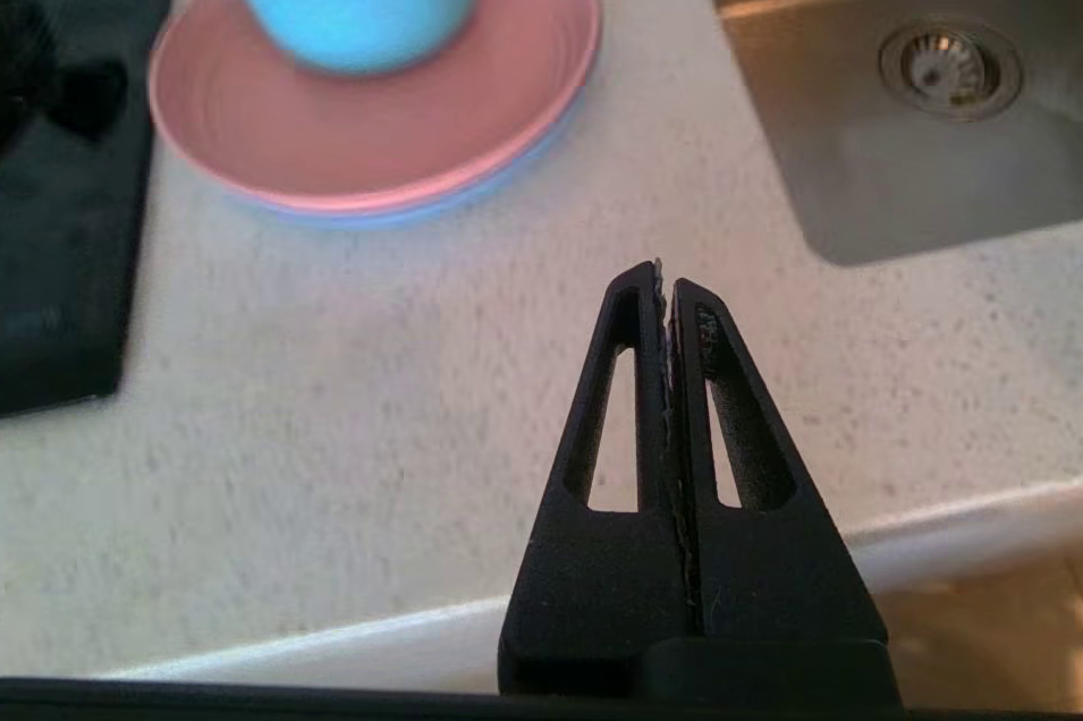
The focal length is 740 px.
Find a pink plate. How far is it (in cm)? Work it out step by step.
Position in the image: (336, 144)
Edges: (161, 130), (600, 22)
Size in pixels = √((600 − 161)² + (130 − 22)²) = 452 px
Physical size ≈ 20.2 cm
Depth = focal length × physical size ÷ size in pixels = 740 × 20.2 ÷ 452 = 33.1 cm
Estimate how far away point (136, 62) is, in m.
0.40
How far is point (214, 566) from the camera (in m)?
0.27
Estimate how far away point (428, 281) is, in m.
0.32
